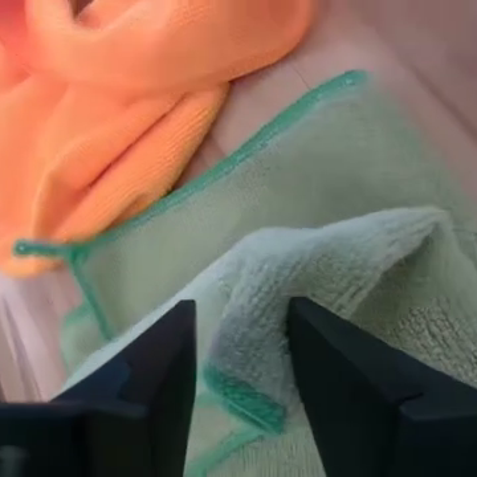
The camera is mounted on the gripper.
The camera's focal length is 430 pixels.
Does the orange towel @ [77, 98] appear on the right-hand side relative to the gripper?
No
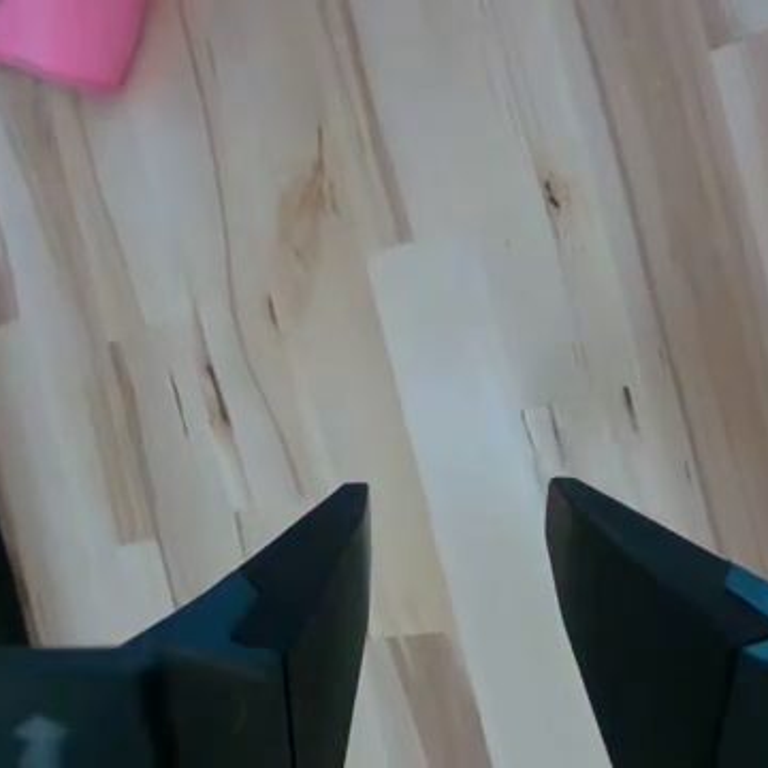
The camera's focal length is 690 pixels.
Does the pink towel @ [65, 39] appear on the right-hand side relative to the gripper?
No
